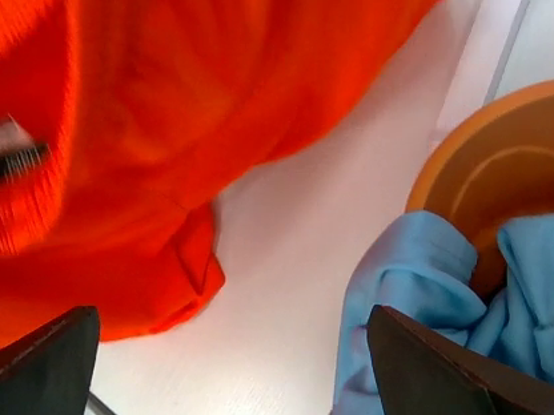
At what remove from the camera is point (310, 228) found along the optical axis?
45.2 cm

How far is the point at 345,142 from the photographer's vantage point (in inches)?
18.23

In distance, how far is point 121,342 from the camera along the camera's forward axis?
0.491m

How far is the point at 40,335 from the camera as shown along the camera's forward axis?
0.371 feet

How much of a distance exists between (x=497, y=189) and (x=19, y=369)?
0.932 ft

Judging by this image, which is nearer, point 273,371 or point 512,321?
point 512,321

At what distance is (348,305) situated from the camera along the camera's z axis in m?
0.287

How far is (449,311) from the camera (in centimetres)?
27.3

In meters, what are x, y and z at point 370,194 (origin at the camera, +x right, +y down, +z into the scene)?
(0.077, -0.010, 0.442)

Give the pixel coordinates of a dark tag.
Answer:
(19, 164)

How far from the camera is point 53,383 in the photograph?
10.8 centimetres

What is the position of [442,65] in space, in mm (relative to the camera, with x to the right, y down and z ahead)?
(135, -116, 449)

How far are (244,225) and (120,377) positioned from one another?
0.190 meters

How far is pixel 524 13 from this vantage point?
437 millimetres

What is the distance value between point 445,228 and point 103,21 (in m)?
0.191

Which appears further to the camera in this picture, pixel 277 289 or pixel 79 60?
pixel 277 289

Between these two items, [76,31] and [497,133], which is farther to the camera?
[497,133]

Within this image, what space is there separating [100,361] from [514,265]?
383 millimetres
